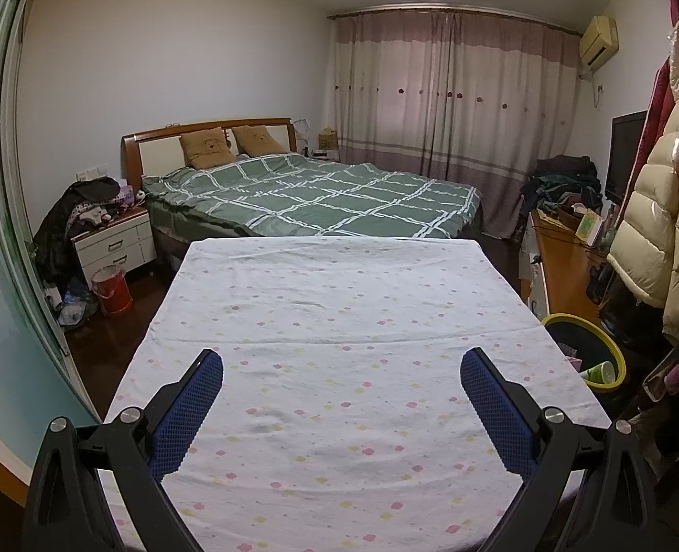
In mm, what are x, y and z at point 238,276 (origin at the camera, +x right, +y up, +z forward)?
(-177, -1, 498)

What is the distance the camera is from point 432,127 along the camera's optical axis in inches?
109.43

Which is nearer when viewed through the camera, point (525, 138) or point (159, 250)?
point (159, 250)

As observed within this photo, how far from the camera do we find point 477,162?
2671 mm

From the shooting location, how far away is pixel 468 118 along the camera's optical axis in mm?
2538

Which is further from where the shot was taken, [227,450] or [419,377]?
[419,377]

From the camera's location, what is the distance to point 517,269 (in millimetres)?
2157

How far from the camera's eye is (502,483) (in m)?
0.195

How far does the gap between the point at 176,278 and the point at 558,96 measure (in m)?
3.412

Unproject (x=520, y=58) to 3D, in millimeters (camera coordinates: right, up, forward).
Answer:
(1832, 2189, 1923)

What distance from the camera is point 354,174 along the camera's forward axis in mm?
2190

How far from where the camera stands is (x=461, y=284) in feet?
1.686

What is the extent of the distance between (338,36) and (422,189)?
8.561ft

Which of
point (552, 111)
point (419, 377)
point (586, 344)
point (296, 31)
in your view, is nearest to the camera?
point (419, 377)

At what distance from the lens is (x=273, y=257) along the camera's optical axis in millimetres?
548

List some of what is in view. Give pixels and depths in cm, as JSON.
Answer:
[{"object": "red bucket", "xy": [111, 290], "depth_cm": 135.1}]

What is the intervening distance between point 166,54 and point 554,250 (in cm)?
299.4

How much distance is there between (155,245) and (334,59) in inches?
119.77
